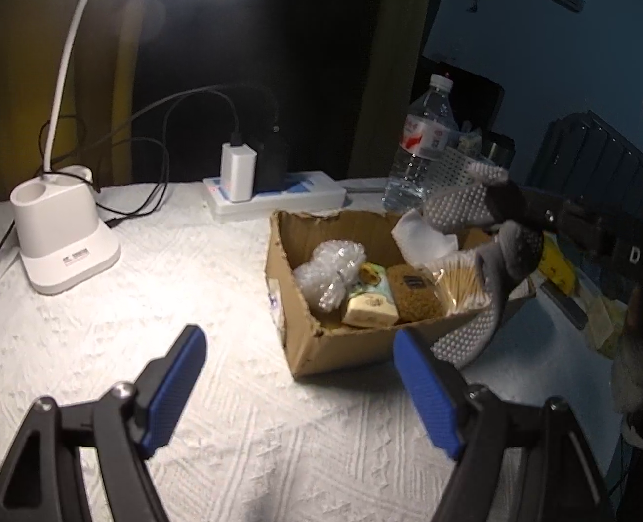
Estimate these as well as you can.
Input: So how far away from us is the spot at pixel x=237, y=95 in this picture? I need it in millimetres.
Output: It's roughly 662 mm from the lens.
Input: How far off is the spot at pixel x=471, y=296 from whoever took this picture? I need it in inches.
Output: The depth is 10.1 in.
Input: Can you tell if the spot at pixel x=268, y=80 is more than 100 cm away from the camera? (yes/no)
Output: no
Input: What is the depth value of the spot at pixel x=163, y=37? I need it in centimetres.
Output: I'd estimate 45.7 cm.
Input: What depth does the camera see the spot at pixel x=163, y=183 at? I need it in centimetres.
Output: Estimated at 35.5 cm.
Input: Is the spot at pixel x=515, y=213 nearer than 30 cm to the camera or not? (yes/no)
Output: yes
